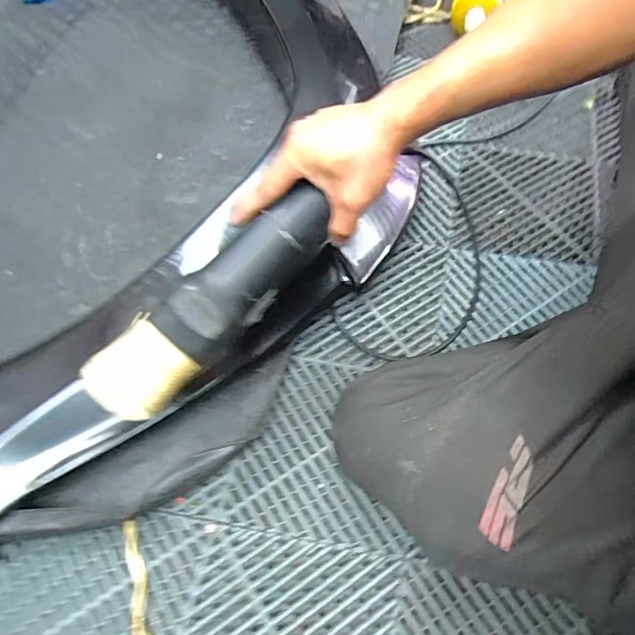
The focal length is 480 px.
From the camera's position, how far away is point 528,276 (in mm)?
612

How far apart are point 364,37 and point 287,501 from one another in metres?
0.798

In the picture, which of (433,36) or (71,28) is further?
(71,28)

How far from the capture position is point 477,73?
1.161 feet

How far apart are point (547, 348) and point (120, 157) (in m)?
0.678

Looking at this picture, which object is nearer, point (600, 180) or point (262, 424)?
point (262, 424)

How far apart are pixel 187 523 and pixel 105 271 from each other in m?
0.349

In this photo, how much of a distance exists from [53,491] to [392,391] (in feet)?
1.206

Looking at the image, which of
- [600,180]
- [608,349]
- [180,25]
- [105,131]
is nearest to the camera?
[608,349]

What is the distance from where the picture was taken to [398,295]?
0.620 m

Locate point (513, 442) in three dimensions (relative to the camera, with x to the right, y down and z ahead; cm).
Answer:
(16.2, 10.3, 37.2)

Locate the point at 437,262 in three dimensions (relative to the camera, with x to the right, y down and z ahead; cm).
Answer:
(16.6, -7.3, 64.0)

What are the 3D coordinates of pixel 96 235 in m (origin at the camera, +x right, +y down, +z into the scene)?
(-0.294, -0.108, 0.702)

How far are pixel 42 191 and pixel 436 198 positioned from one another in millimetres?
564

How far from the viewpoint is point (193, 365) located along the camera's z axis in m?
0.411

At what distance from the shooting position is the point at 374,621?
44.3cm

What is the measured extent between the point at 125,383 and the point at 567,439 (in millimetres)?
364

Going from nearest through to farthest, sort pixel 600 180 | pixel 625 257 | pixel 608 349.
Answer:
pixel 608 349, pixel 625 257, pixel 600 180

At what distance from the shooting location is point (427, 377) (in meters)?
0.431

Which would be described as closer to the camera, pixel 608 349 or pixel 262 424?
pixel 608 349

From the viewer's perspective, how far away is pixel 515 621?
1.396 ft

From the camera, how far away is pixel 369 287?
24.63 inches

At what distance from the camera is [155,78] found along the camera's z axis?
853mm
